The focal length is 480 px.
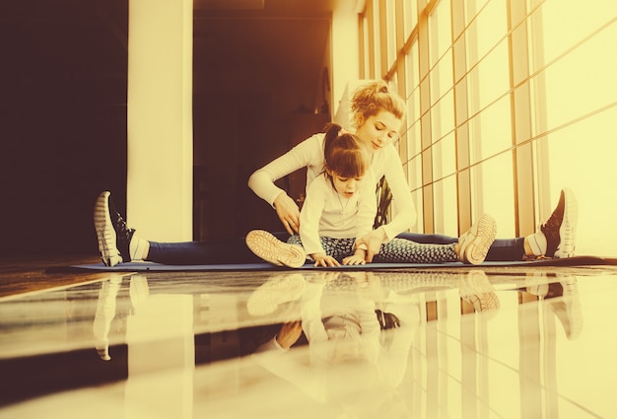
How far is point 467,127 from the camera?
2.27 m

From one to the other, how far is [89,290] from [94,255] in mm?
3354

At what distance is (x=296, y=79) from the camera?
18.1 feet

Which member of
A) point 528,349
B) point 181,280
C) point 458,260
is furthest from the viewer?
point 458,260

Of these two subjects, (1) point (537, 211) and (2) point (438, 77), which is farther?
(2) point (438, 77)

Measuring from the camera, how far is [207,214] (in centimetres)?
552

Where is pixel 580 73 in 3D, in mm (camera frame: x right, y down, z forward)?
(887, -444, 1567)

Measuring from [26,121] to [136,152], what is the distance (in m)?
2.99

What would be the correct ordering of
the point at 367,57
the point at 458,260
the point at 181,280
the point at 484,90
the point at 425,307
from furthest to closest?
the point at 367,57, the point at 484,90, the point at 458,260, the point at 181,280, the point at 425,307

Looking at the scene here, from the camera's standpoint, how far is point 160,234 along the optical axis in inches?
118

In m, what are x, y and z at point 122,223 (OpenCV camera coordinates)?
(-0.65, 0.05, 1.68)

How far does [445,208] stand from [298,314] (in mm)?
2287

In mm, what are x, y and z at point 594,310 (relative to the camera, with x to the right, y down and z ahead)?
(344, 121, 577)

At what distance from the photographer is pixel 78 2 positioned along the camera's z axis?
4.01 m

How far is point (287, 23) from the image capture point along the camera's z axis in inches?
172

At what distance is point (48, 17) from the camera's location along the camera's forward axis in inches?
171

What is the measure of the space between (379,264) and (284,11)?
3271 mm

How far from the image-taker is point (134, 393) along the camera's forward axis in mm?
265

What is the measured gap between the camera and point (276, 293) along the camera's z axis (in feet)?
2.74

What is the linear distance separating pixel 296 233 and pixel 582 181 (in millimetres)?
986

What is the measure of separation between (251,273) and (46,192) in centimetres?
477

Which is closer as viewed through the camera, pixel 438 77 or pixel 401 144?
pixel 438 77

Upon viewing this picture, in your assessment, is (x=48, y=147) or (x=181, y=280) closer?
(x=181, y=280)
